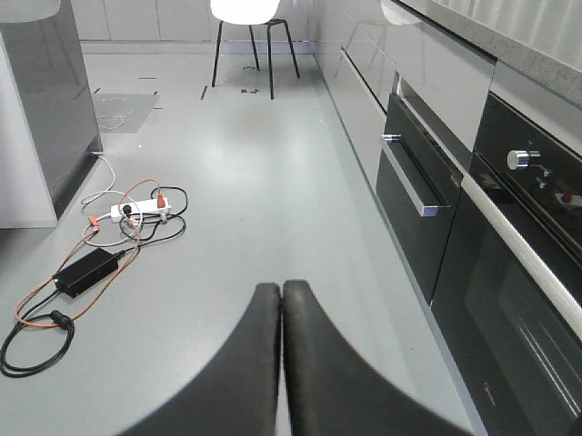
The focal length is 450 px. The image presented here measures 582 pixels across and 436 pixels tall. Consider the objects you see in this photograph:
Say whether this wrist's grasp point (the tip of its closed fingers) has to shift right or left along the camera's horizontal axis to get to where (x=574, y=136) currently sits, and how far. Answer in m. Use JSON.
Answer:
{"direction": "right", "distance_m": 0.400}

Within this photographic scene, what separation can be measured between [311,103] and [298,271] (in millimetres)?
1582

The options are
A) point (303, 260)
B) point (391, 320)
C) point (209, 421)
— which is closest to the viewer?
point (209, 421)

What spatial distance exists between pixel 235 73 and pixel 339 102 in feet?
3.786

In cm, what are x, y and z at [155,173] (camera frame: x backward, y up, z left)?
(-204.5, 11.3, 56.7)

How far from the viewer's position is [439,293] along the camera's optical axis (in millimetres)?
1144

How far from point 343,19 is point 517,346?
73.68 inches

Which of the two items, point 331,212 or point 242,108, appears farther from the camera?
point 242,108

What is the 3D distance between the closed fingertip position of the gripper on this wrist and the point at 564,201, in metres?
0.666

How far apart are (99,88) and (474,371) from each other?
282.0 cm

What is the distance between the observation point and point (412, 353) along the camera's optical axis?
1221 millimetres

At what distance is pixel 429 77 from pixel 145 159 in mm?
1451

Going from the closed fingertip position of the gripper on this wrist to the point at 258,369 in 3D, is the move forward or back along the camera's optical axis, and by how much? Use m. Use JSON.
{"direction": "back", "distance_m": 0.044}

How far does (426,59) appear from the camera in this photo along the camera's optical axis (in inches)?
45.45

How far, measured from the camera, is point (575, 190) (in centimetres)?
62.2

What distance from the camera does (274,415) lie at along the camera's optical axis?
0.233 feet

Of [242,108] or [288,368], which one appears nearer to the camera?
[288,368]

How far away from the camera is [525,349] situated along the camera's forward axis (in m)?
0.771

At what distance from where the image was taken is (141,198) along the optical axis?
187.1 cm

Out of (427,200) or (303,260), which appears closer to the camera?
(427,200)

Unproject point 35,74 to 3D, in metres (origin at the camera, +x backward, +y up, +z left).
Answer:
(-1.547, 0.427, 0.832)

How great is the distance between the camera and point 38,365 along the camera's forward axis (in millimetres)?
1169

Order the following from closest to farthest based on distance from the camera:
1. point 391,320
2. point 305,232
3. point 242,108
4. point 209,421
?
point 209,421
point 391,320
point 305,232
point 242,108

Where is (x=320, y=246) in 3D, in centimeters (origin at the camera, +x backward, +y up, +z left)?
(-161.2, -17.2, -14.5)

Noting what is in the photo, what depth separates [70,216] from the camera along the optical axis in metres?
1.739

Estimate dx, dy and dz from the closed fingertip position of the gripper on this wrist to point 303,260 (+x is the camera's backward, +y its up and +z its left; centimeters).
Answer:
(-142.4, -18.1, -8.0)

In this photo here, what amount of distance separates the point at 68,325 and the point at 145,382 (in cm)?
31.3
